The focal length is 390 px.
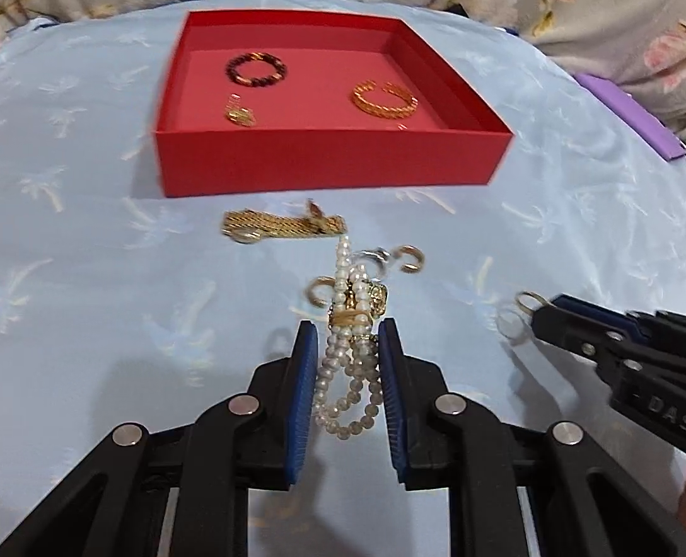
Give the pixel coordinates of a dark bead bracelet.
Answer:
(256, 68)

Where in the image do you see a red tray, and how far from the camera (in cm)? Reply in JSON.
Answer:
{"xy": [327, 165], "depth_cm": 23.2}

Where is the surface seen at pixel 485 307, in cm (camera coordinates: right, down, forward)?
(8.1, 1.8, 21.2)

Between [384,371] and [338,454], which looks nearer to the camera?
[384,371]

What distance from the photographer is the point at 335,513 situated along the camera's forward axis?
137mm

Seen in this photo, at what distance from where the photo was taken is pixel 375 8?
46.2 cm

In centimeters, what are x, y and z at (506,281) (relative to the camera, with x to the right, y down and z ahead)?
(10.2, 0.4, 22.8)

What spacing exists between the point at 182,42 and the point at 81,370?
0.292m

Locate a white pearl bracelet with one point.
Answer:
[349,363]

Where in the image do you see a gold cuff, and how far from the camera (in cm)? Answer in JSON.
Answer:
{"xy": [384, 100], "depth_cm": 33.5}

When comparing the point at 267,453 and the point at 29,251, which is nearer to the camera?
the point at 267,453

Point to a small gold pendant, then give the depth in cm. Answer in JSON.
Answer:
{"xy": [239, 114], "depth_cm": 28.2}

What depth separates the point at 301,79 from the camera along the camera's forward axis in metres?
0.335

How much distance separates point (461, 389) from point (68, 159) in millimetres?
298

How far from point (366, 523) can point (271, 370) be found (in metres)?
0.088

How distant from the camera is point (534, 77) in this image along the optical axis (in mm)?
463

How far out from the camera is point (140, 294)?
178mm

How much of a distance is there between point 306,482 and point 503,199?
0.792ft

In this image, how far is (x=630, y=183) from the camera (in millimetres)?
356

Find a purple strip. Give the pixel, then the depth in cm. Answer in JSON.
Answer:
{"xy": [630, 114], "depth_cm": 51.1}

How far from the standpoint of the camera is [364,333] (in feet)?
0.416

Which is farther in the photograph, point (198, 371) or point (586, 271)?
point (586, 271)

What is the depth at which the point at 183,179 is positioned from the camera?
0.692 ft
